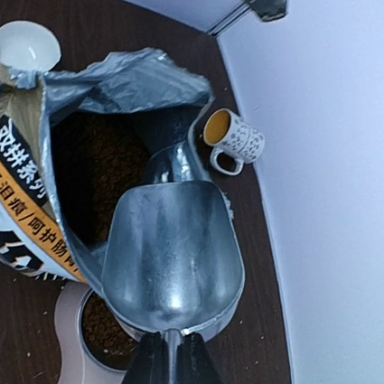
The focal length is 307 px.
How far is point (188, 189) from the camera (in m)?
0.16
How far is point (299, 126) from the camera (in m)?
0.70
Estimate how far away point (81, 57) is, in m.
0.54
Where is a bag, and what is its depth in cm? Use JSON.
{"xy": [101, 175], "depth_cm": 31.2}
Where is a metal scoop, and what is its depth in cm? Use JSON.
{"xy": [173, 256], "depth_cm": 13.7}
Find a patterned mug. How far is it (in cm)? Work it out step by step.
Location: (236, 139)
Endpoints: (205, 125), (252, 162)
Apparent span = sqrt((252 - 205)**2 + (162 - 125)**2) = 60 px
True span ~ 13.4 cm
Depth = focal length * true span / apparent span = 307 * 13.4 / 60 = 68.6 cm
